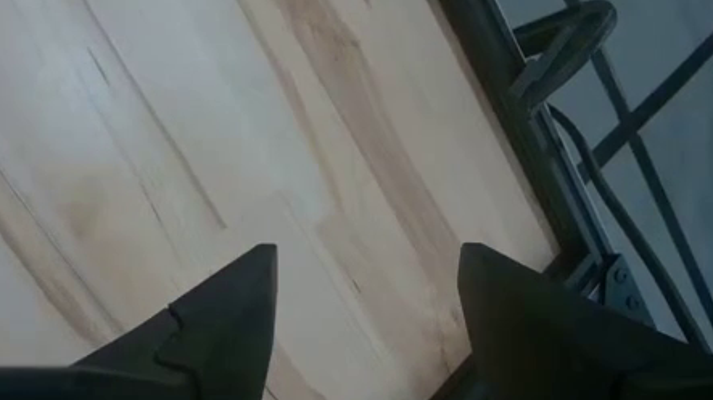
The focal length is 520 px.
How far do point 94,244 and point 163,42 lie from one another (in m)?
0.090

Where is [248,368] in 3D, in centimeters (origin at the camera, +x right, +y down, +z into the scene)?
(-1.7, 2.6, 8.0)

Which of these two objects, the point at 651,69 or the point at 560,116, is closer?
the point at 560,116

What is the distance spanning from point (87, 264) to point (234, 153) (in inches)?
2.99

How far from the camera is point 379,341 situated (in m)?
0.269

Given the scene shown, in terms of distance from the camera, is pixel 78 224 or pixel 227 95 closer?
pixel 78 224

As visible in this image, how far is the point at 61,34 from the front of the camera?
19.5 centimetres

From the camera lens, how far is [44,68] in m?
0.191

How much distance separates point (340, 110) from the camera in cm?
26.2

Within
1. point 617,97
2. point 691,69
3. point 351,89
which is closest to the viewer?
point 351,89

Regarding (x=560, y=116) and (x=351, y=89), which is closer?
(x=351, y=89)

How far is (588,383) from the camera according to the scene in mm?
67

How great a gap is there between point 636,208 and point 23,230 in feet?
6.348

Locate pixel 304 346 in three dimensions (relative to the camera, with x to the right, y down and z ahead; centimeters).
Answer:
(-2.5, 6.8, 24.7)

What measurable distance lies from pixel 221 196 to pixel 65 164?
0.064m

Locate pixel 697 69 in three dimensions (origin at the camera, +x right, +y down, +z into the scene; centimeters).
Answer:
(130.3, -50.2, 205.0)

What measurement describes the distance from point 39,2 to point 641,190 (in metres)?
1.958

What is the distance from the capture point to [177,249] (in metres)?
0.217

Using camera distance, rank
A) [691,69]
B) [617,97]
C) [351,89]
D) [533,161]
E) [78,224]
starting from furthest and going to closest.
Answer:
[691,69] → [617,97] → [533,161] → [351,89] → [78,224]

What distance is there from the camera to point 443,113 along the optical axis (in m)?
0.297

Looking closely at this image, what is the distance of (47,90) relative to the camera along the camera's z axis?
0.192 meters

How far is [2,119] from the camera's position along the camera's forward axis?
0.183 metres

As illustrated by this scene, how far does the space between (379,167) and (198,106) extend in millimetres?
98
